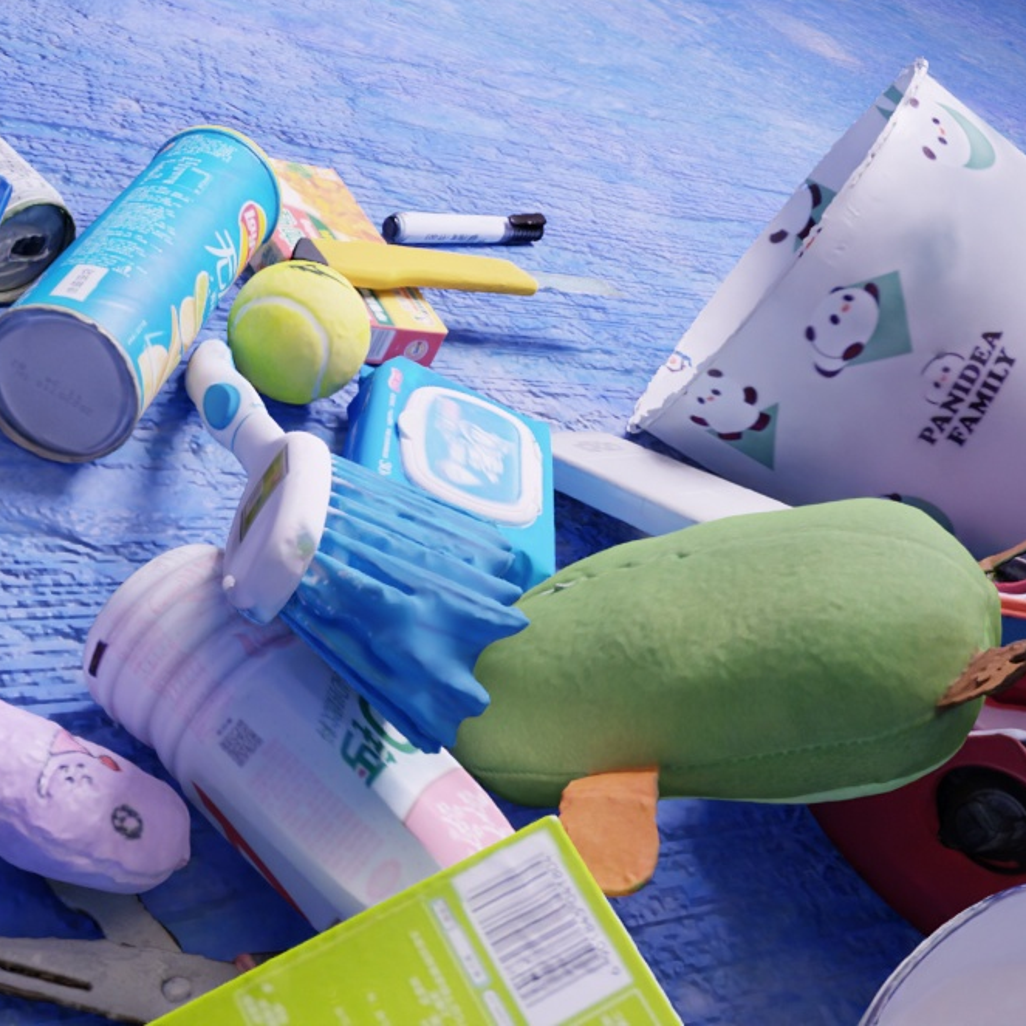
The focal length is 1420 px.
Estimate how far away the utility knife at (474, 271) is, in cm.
75.2
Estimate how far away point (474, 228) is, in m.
0.856
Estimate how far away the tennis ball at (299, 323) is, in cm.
65.1
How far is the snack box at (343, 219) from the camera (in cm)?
75.7
